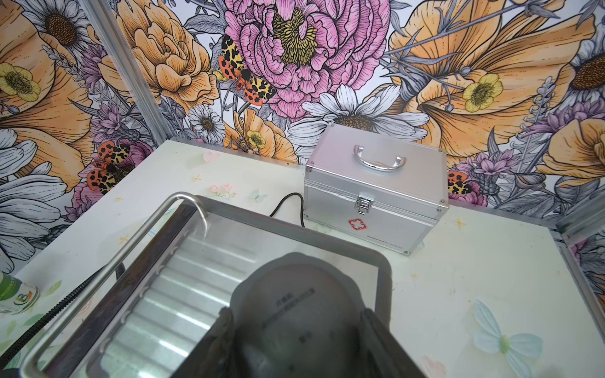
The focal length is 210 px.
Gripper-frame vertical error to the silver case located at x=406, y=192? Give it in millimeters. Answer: You'd move 72 mm down.
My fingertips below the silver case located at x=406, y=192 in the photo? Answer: Yes.
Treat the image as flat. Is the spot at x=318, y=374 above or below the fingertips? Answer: In the image, the spot at x=318, y=374 is below the fingertips.
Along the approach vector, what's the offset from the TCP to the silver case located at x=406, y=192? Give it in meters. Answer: 0.279 m along the approach axis.
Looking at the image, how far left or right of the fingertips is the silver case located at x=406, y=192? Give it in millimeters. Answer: From here, 191 mm right.
